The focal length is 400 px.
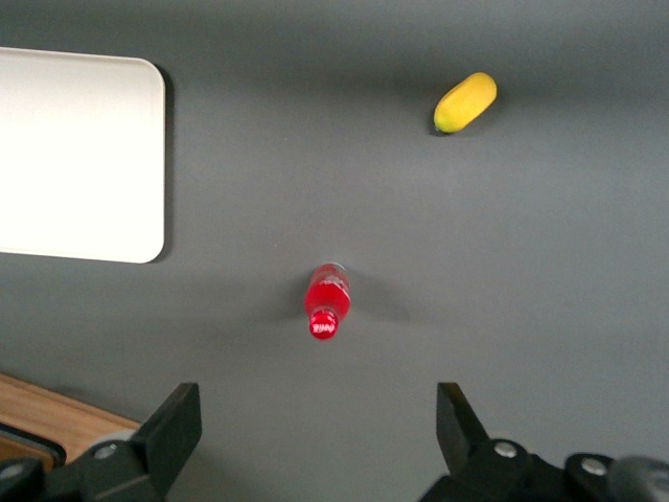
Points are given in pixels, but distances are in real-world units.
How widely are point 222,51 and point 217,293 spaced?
32.2cm

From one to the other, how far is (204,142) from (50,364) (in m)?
0.40

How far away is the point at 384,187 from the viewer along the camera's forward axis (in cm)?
54.4

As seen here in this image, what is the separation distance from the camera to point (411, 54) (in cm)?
51.6

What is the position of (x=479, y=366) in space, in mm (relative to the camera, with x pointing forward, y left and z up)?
(587, -205, -169)

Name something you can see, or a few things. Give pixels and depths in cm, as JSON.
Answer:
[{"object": "tray", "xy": [77, 157], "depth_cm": 53.8}, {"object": "coke bottle", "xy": [325, 297], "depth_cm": 42.5}, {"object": "wooden cabinet", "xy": [52, 417], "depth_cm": 54.9}, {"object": "yellow lemon", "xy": [465, 101], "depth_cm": 48.0}]

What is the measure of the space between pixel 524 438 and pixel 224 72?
0.68m

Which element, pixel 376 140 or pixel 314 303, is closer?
pixel 314 303

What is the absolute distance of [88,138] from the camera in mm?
533

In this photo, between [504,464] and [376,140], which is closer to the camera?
[504,464]

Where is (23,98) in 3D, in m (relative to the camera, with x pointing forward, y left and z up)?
(0.525, 0.415, 0.201)

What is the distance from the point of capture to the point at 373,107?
1.727 feet

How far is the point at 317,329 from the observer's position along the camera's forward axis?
0.38m

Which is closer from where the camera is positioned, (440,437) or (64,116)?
(440,437)

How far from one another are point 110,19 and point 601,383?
33.22 inches

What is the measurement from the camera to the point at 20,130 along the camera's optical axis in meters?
0.53

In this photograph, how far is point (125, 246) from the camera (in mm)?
557

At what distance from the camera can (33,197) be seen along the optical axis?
0.55 meters
